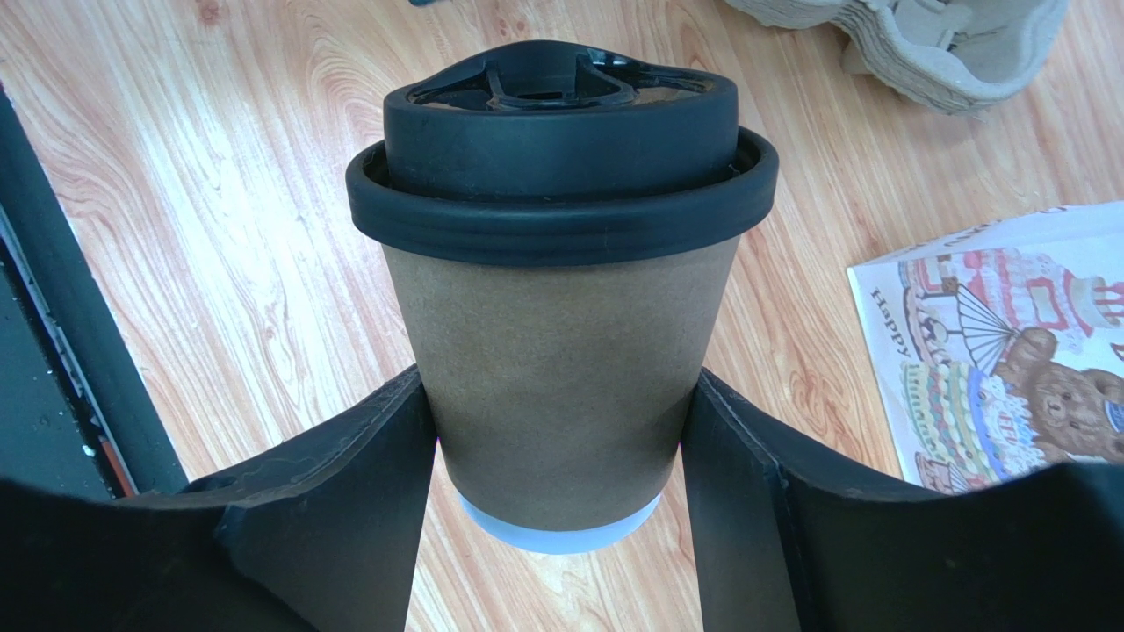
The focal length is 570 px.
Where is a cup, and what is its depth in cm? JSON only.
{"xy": [559, 190], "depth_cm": 8.7}
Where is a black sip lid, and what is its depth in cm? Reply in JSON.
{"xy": [567, 156], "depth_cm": 8.6}
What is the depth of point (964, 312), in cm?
28.6
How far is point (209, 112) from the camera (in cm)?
32.1
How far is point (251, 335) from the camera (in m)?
0.325
